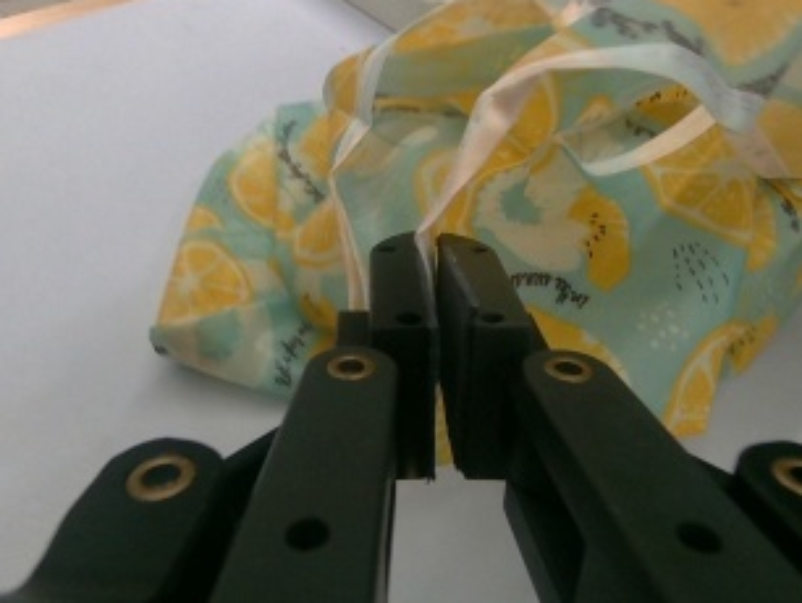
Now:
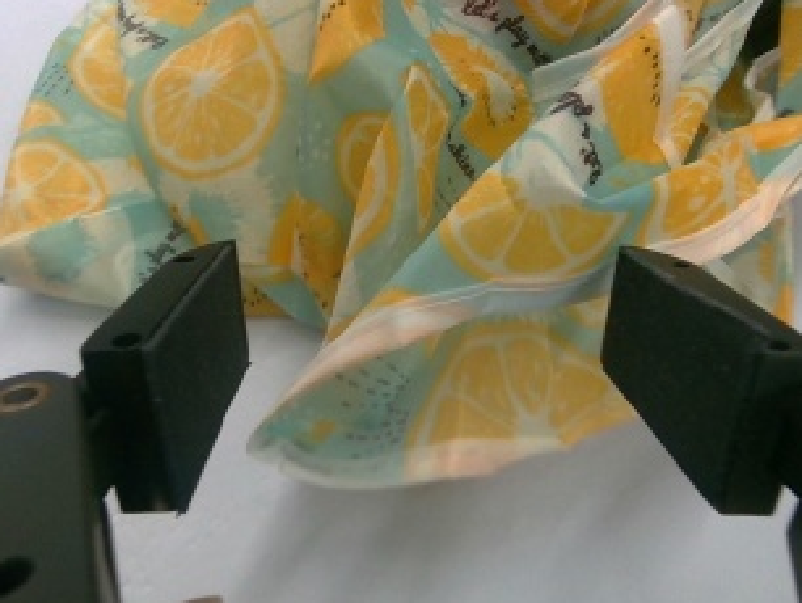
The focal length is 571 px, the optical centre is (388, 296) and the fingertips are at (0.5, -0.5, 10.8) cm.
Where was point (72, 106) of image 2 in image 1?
[227, 212]
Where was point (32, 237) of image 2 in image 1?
[200, 320]
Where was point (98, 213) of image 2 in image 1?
[247, 306]
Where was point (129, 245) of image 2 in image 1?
[268, 333]
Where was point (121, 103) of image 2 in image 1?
[265, 213]
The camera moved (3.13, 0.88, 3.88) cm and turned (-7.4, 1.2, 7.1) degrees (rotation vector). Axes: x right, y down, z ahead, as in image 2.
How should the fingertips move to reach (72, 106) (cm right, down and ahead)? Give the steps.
Match in image 1: (227, 212)
Lens distortion: small
With the camera's turn undone = (227, 212) rotated by (7.4, -1.2, -7.1) degrees = (196, 156)
Disparity in x = 196 - 72 = 124 px
Pixels from centre = 196 - 388 = -192 px
Depth = (focal length · move right - pixels from centre · move ahead) / disparity = (571 · 3.13 - (-192) · 3.88) / 124 = (1787.23 - (-744.96)) / 124 = 2532.19 / 124 = 20.4 cm
Right of the camera ≈ -11.4 cm
Down from the camera ≈ -6.9 cm
From the fingertips = (right, down, depth) - fingertips = (-11.4, -6.9, 20.4) - (0.5, -0.5, 10.8) = (-11.9, -6.4, 9.6) cm
Between the fingers? no
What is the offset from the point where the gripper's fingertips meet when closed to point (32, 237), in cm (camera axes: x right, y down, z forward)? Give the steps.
Match in image 1: (200, 320)
Lens distortion: small
With the camera's turn undone = (200, 320) rotated by (7.4, -1.2, -7.1) degrees = (186, 270)
Disparity in x = 186 - 32 = 154 px
Pixels from centre = 186 - 388 = -202 px
Depth = (focal length · move right - pixels from centre · move ahead) / disparity = (571 · 3.13 - (-202) · 3.88) / 154 = (1787.23 - (-783.76)) / 154 = 2570.99 / 154 = 16.7 cm
Right of the camera = (x - centre x) · depth / focal length = (32 - 388) · 16.7 / 571 = -10.4 cm
Down from the camera = (y - centre y) · depth / focal length = (237 - 296) · 16.7 / 571 = -1.7 cm
From the fingertips = (right, down, depth) - fingertips = (-10.4, -1.7, 16.7) - (0.5, -0.5, 10.8) = (-10.9, -1.2, 5.9) cm
Between the fingers? no
